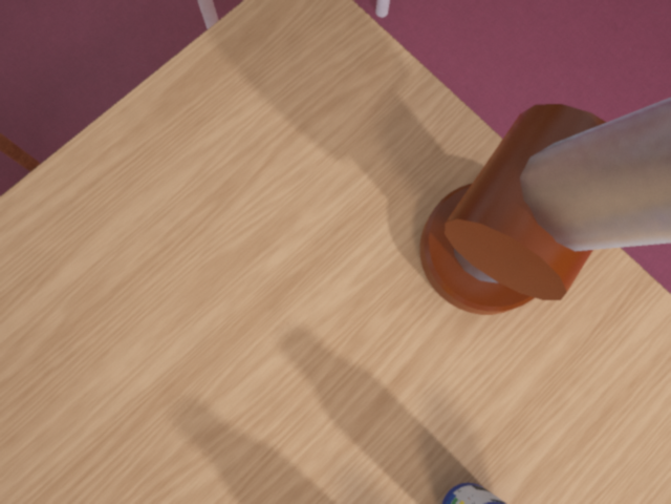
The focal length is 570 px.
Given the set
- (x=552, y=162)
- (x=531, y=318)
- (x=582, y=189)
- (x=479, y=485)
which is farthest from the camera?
(x=531, y=318)

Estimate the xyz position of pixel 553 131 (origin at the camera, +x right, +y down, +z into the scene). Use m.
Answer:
(0.149, -0.082, 0.391)

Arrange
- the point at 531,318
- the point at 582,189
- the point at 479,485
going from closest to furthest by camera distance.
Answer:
the point at 582,189 → the point at 479,485 → the point at 531,318

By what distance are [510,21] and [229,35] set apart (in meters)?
0.915

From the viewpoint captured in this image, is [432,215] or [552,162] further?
[432,215]

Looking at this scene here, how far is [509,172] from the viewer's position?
0.391 m

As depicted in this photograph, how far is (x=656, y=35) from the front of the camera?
4.334 ft

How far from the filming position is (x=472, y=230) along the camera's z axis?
39.9cm

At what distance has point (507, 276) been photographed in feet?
1.422

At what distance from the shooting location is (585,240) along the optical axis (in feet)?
1.138

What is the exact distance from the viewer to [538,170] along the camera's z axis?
36.4 cm

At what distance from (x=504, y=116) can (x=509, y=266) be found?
0.948m

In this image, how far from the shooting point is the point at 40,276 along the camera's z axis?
57.1cm

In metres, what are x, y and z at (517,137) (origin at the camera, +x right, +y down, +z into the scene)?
(0.130, -0.082, 0.408)

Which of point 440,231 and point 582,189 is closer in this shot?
point 582,189

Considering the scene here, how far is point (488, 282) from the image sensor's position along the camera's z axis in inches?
21.22

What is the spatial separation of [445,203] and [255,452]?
11.70 inches

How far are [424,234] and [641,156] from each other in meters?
0.287

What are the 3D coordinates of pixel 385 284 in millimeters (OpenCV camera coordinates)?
(50, 32, 573)

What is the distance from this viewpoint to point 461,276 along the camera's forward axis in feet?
1.772

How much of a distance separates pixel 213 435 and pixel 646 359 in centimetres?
42.5

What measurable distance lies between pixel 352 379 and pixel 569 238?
10.60 inches

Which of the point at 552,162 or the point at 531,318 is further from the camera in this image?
the point at 531,318
